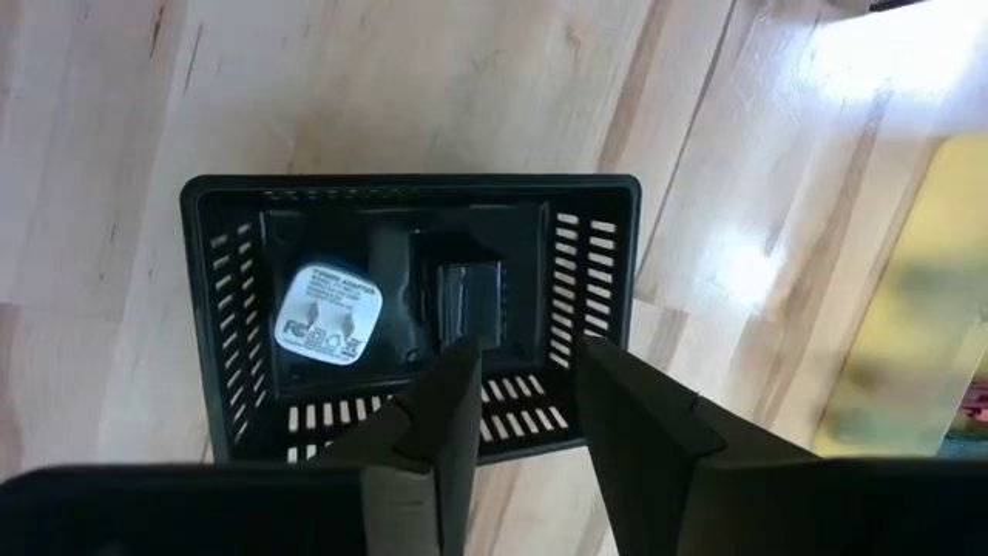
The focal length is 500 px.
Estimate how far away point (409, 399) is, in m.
0.074
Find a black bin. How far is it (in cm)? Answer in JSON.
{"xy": [218, 311], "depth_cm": 16.1}
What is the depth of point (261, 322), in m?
0.202
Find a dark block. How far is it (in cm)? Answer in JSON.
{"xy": [465, 298], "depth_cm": 21.3}
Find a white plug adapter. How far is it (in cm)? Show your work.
Position in the image: (328, 314)
Opposite edges: (284, 300), (373, 329)
Size in pixels = √((373 − 284)² + (329 − 300)²) = 94 px
True size ≈ 3.3 cm
Distance = focal length × true size / size in pixels = 500 × 3.3 / 94 = 17.6 cm
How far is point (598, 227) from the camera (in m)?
0.213
